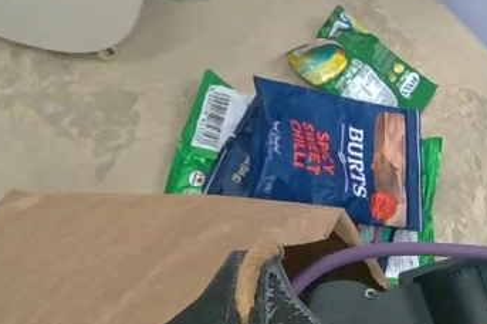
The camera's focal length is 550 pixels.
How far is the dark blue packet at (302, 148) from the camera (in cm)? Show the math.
Physical size ≈ 19.4 cm
Opposite edges: (235, 135), (419, 171)
Size in the image = √((419 − 235)² + (171 − 135)²) = 187 px
Distance from the camera = focal length × physical size ÷ size in the image = 550 × 19.4 ÷ 187 = 57.1 cm
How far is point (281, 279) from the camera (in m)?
0.118
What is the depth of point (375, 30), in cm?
76.4
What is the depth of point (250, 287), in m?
0.113
